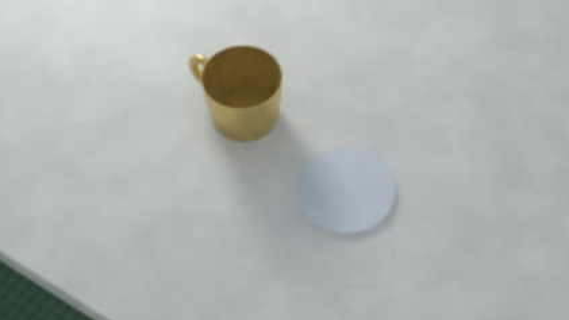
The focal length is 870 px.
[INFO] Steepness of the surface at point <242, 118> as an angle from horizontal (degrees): 85 degrees
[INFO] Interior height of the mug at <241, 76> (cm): 6 cm
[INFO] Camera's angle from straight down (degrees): 32 degrees
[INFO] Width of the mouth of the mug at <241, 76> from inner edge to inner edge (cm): 8 cm
